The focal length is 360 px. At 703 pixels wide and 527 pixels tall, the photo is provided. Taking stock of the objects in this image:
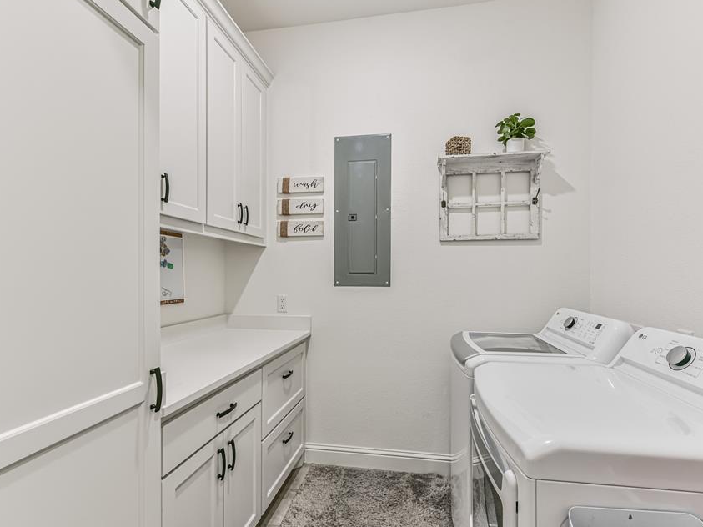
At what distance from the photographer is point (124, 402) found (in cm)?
90

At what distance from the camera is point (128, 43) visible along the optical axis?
93cm

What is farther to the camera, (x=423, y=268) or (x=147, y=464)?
(x=423, y=268)

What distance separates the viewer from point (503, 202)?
2.03m

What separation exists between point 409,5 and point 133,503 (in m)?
2.60

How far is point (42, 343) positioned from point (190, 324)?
1.38 m

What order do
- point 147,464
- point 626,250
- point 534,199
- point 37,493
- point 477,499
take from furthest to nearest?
point 534,199 > point 626,250 > point 477,499 > point 147,464 > point 37,493

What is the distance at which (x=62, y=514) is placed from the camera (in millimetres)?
750

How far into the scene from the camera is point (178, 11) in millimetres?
1465

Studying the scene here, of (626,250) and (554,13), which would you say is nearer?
(626,250)

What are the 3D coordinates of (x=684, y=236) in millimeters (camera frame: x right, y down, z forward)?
(1198, -97, 1265)

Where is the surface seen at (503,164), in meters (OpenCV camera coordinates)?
(0.86, -0.56, 2.02)

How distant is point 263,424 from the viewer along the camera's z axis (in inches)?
66.2

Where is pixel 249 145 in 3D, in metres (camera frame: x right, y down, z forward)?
(-0.58, -0.67, 2.08)

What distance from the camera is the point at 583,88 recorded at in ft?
6.48

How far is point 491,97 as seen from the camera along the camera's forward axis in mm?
2069

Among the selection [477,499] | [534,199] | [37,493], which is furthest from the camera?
[534,199]

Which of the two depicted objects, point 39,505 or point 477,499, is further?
point 477,499

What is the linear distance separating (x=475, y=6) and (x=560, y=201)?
48.9 inches

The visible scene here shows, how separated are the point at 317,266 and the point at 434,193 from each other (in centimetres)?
85

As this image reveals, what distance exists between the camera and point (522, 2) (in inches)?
80.0

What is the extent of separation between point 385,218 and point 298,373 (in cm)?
107

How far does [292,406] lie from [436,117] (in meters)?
1.88
